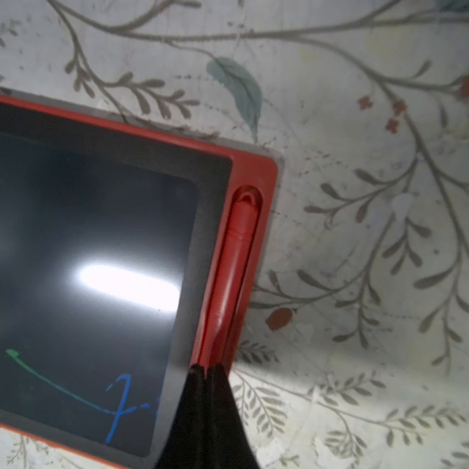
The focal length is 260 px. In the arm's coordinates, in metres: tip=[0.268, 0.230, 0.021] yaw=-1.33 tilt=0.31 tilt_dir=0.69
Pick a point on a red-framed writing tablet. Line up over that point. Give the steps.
Red-framed writing tablet: pixel (56, 238)
Where the gripper would land: (216, 359)
Gap right in the picture ≈ -0.061 m
Gap up in the picture ≈ 0.046 m
Picture right, in the arm's axes = (cos(yaw), sin(yaw)) = (cos(-1.33), sin(-1.33)) = (0.238, -0.971)
Picture up, in the arm's axes = (-sin(yaw), cos(yaw)) = (0.971, 0.238)
Move = gap right × picture right + gap up × picture up = -0.061 × (0.238, -0.971) + 0.046 × (0.971, 0.238) = (0.030, 0.070) m
Goal = tip + move = (0.268, 0.230) + (0.030, 0.070) = (0.298, 0.300) m
Distance to move = √(0.030² + 0.070²) = 0.076 m
Lined up already (within 0.02 m)? 0.076 ≥ 0.02, so no
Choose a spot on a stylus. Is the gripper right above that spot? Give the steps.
Stylus: pixel (244, 213)
Where the gripper would land: (216, 359)
Gap right in the picture ≈ 0.010 m
Gap up in the picture ≈ 0.056 m
Picture right, in the arm's axes = (cos(yaw), sin(yaw)) = (cos(-1.33), sin(-1.33)) = (0.238, -0.971)
Picture up, in the arm's axes = (-sin(yaw), cos(yaw)) = (0.971, 0.238)
Move = gap right × picture right + gap up × picture up = 0.010 × (0.238, -0.971) + 0.056 × (0.971, 0.238) = (0.057, 0.004) m
Goal = tip + move = (0.268, 0.230) + (0.057, 0.004) = (0.325, 0.234) m
Distance to move = √(0.057² + 0.004²) = 0.057 m
Lined up (within 0.02 m)? 0.057 ≥ 0.02, so no
